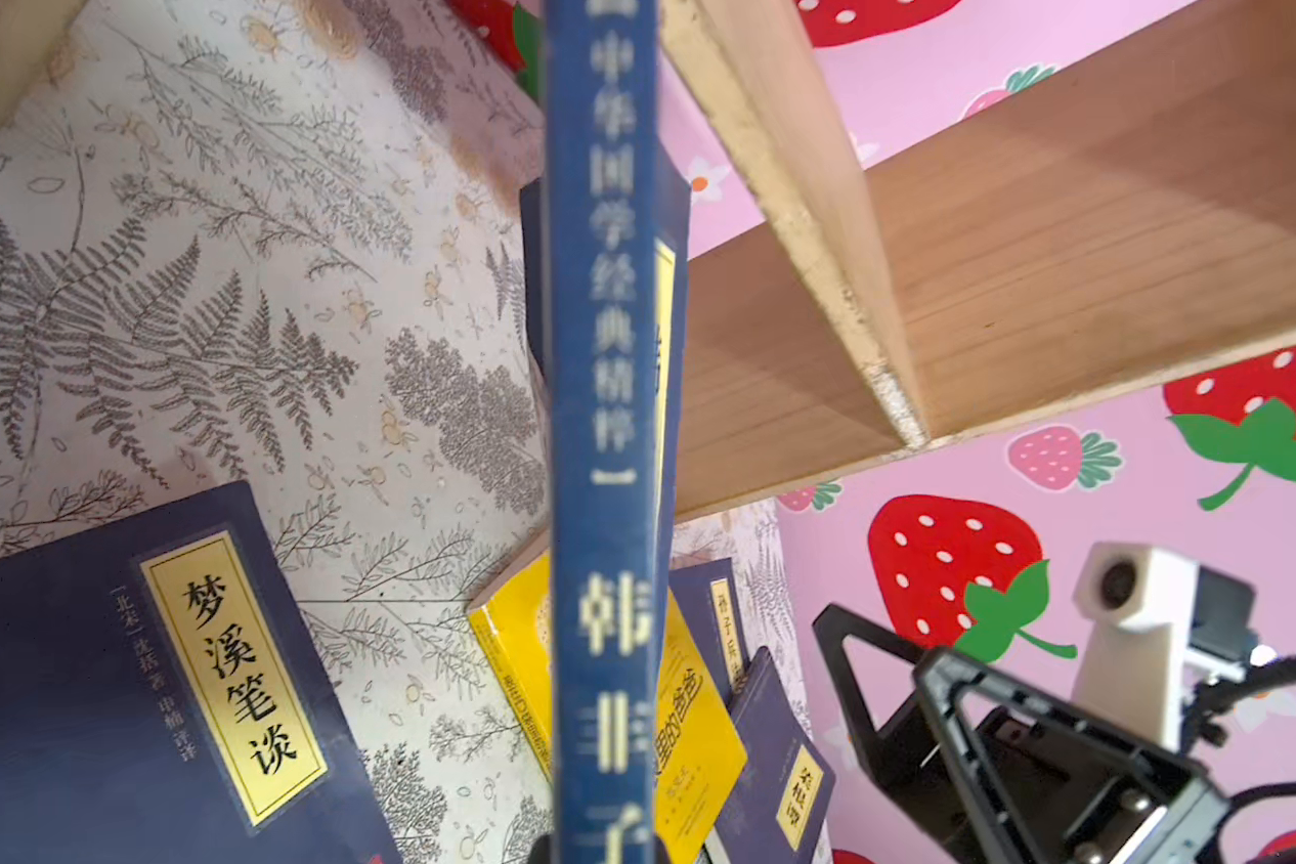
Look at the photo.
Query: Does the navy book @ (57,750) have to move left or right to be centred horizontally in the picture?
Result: right
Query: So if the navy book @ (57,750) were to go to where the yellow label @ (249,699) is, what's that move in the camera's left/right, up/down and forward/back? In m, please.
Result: 0.033 right, then 0.000 up, then 0.045 forward
